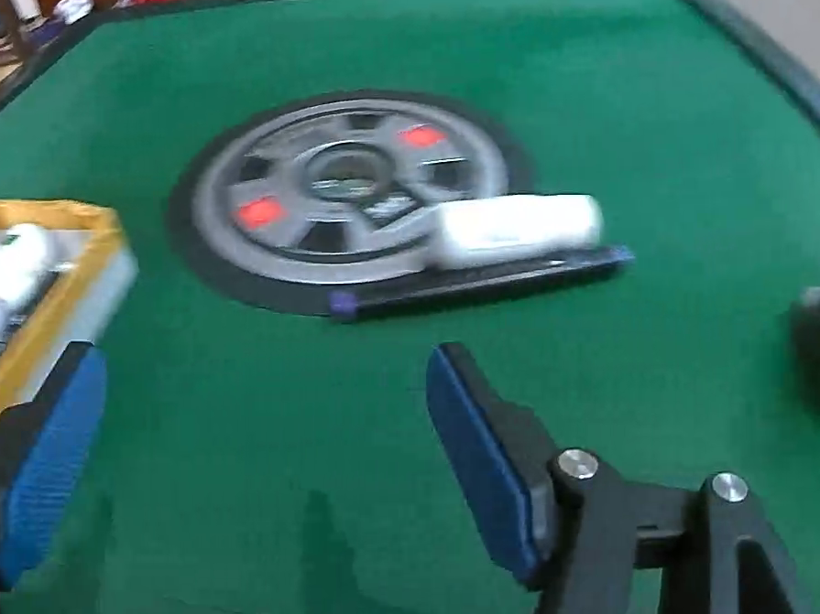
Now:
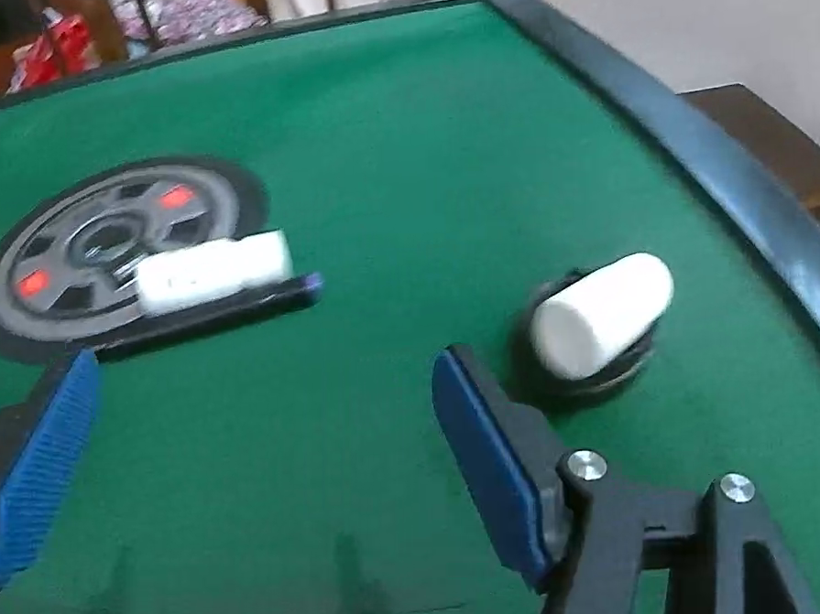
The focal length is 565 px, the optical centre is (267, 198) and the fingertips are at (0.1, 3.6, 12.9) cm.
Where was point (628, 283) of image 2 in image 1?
out of view
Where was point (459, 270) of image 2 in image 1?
[732, 263]
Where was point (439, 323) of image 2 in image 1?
[726, 314]
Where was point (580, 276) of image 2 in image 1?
out of view
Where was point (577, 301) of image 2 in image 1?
out of view
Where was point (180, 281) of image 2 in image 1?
[486, 233]
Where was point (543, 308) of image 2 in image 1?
out of view
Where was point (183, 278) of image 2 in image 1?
[488, 231]
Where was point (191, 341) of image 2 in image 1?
[478, 305]
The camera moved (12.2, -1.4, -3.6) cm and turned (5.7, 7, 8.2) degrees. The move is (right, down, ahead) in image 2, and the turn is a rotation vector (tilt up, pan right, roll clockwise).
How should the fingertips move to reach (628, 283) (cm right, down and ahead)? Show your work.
Same point in image 1: out of view, so can't triangulate
Depth ≈ 18.0 cm
Right of the camera ≈ 13.7 cm
Down from the camera ≈ 3.2 cm
Offset = (right, down, depth) - fingertips = (13.7, 3.2, 18.0) - (0.1, 3.6, 12.9) = (13.6, -0.4, 5.1) cm
Would the fingertips close on that exact spot? no
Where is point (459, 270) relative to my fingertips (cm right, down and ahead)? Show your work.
Same point in image 1: (732, 263)
Lens distortion: too large to triangulate
Depth ≈ 28.9 cm
Right of the camera ≈ 10.3 cm
Down from the camera ≈ 3.8 cm
Offset = (right, down, depth) - fingertips = (10.3, 3.8, 28.9) - (0.1, 3.6, 12.9) = (10.2, 0.2, 16.0) cm
Would the fingertips close on that exact spot? no
